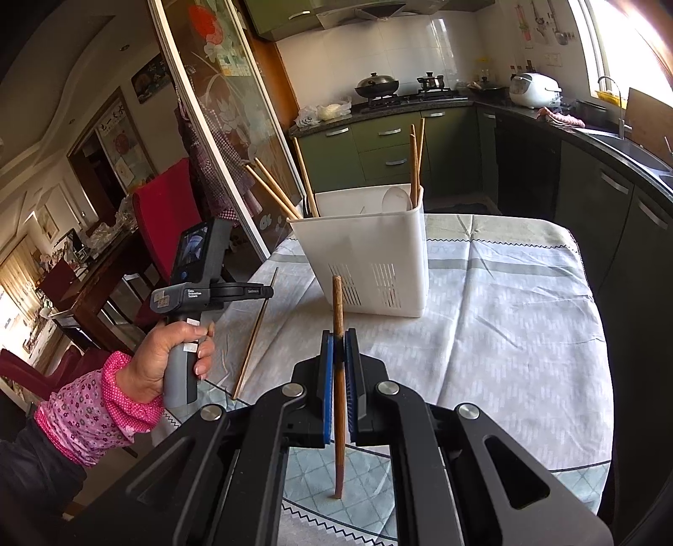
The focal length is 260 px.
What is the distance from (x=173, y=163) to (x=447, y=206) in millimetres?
2690

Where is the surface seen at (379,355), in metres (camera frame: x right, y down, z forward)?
(0.054, 0.093, 0.299)

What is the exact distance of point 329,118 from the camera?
160.5cm

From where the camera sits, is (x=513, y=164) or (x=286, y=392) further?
(x=513, y=164)

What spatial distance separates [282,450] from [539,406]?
0.885 ft

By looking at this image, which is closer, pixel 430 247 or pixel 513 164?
pixel 430 247

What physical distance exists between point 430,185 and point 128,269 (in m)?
2.10

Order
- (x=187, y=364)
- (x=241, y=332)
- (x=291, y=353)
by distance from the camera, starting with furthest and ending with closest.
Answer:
(x=241, y=332), (x=291, y=353), (x=187, y=364)

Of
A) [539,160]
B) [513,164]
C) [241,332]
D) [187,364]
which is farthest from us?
[513,164]

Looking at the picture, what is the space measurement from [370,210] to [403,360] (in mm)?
177

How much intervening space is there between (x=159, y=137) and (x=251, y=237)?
7.362 feet

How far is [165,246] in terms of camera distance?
88.8cm

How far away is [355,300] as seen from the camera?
0.34 metres

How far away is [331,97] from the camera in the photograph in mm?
1744

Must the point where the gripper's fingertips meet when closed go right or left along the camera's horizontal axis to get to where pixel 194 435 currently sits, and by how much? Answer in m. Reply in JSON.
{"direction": "left", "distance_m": 0.041}

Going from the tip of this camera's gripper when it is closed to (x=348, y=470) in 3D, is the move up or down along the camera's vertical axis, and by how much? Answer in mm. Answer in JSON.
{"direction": "down", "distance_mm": 155}

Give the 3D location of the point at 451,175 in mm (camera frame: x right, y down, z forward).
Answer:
(836, -731, 1621)

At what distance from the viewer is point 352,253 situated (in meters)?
0.27

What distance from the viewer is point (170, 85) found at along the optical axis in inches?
63.14

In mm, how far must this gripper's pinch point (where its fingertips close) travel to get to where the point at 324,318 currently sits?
241

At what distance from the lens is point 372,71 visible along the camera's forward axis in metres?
1.56

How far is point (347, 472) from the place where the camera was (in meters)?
0.20

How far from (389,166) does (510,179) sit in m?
0.81

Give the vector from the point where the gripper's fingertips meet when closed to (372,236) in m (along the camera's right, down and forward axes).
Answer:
(0.036, -0.076, 0.119)

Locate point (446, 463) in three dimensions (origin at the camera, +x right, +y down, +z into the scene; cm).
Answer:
(3.5, 5.9, 6.1)

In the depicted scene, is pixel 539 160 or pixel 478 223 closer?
pixel 478 223

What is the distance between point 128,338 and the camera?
1896mm
